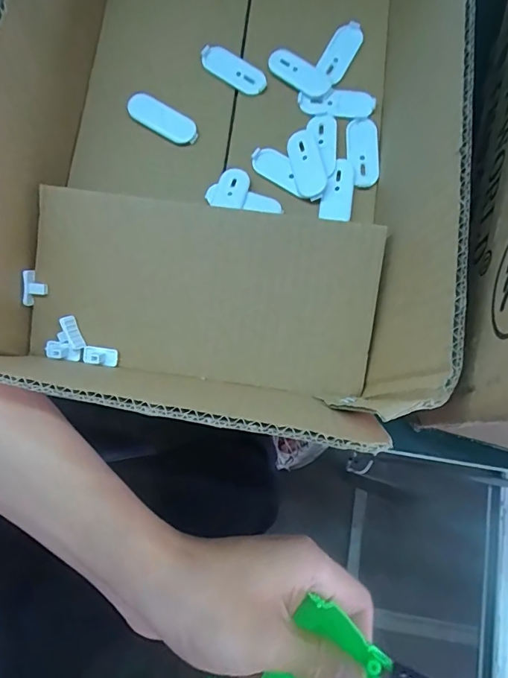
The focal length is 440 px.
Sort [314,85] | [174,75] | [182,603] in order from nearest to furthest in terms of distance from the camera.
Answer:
[182,603] → [314,85] → [174,75]

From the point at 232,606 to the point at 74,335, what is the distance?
0.16 metres

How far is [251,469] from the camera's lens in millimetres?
533

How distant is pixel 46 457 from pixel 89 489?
2.6 cm

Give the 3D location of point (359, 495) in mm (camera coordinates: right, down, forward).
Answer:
(213, 317, 895)

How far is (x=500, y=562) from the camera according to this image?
0.27 metres

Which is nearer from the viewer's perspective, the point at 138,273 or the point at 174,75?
the point at 138,273

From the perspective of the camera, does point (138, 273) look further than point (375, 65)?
No

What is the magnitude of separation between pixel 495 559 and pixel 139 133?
13.99 inches

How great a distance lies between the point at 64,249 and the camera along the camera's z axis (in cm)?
25.6

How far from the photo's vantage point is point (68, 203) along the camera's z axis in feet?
0.83

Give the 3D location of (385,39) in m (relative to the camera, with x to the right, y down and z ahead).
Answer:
(0.091, -0.207, 0.306)

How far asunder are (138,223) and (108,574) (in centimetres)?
18.3

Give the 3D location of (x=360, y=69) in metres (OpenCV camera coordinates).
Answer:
(0.072, -0.183, 0.302)

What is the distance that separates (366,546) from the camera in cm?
101.6

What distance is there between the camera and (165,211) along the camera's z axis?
249 mm

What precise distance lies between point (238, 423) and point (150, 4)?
338mm

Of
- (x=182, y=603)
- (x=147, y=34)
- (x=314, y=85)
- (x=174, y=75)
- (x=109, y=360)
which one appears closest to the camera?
(x=182, y=603)

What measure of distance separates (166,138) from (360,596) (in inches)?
11.73

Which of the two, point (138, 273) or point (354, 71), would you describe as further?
point (354, 71)

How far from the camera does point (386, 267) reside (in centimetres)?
24.6

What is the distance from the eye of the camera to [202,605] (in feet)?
0.66

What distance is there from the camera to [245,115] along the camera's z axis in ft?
0.99
